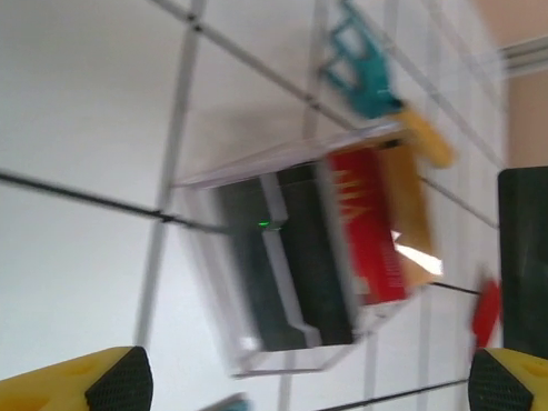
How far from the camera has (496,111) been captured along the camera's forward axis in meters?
0.652

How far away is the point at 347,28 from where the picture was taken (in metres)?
0.336

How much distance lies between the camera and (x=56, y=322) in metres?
0.167

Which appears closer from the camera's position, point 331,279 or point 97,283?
point 97,283

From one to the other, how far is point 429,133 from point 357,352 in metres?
0.206

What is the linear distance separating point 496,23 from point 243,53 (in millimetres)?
602

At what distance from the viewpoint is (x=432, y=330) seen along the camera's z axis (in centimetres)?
42.0

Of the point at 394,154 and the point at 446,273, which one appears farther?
the point at 446,273

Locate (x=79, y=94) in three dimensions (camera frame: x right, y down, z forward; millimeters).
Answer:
(-77, -44, 179)

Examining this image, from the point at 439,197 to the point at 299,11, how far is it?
25.7 centimetres

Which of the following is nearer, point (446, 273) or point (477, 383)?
point (477, 383)

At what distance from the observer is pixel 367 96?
1.113ft

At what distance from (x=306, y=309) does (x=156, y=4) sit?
16.1 centimetres

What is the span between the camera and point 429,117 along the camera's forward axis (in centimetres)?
44.7

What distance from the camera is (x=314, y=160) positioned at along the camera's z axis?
0.662ft

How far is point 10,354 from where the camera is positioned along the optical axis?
0.511ft

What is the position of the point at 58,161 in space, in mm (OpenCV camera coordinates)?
(-82, -17, 172)

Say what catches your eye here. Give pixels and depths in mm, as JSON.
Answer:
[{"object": "tray", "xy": [217, 272], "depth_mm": 226}]
